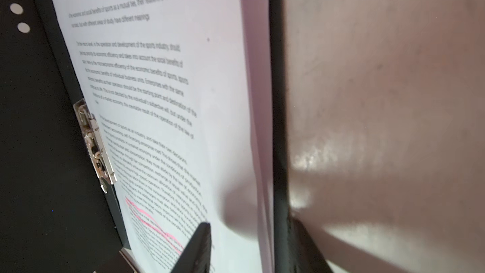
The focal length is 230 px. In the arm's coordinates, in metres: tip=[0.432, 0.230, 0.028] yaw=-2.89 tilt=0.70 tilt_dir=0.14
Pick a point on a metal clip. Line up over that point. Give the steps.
Metal clip: pixel (95, 145)
Going straight down, the gripper lands at: (255, 222)
Offset right in the picture ~ -0.201 m
Offset up in the picture ~ -0.042 m (measured in the arm's xy plane; from this camera angle, the point appears above the landing spot)
Picture right, in the arm's axes = (cos(yaw), sin(yaw)) = (cos(-2.89), sin(-2.89)) = (-0.969, -0.249)
Picture up, in the arm's axes = (-sin(yaw), cos(yaw)) = (0.249, -0.969)
Move = offset right * picture right + offset up * picture up = -0.201 * (-0.969, -0.249) + (-0.042) * (0.249, -0.969) = (0.184, 0.091) m
New position = tip + move = (0.432, 0.230) + (0.184, 0.091) = (0.616, 0.321) m
Distance to move = sqrt(0.184**2 + 0.091**2) = 0.205 m
Lined up already (within 0.02 m)? 0.205 >= 0.02, so no
